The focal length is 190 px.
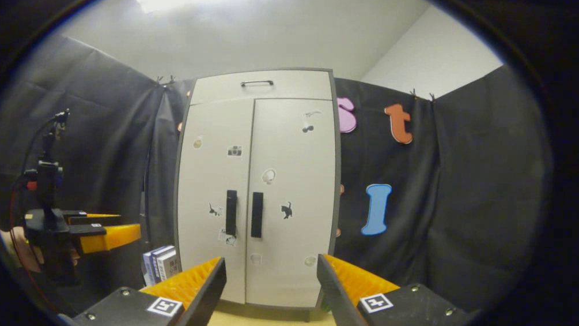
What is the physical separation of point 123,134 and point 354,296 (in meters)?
1.172

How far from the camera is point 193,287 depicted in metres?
0.077

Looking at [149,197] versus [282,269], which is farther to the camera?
[149,197]

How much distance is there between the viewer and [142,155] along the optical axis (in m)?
0.857

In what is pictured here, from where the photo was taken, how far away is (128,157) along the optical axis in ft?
2.473

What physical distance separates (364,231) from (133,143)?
143.4 cm

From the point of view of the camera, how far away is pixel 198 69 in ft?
7.359

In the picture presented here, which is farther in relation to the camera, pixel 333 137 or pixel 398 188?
pixel 398 188

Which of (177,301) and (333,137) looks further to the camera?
(333,137)

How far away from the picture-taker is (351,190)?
92.6cm

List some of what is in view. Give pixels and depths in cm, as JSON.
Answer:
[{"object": "cabinet", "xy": [256, 189], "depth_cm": 52.5}]

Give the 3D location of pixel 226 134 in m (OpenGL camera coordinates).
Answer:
(-0.205, 0.111, -0.575)

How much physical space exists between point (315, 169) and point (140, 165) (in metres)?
0.998

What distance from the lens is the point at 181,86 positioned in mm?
1028

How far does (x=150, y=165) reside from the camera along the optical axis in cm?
90.0

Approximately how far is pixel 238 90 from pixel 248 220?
1.711 ft

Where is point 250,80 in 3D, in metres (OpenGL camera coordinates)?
(-0.137, 0.365, -0.640)

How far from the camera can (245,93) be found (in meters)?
0.626
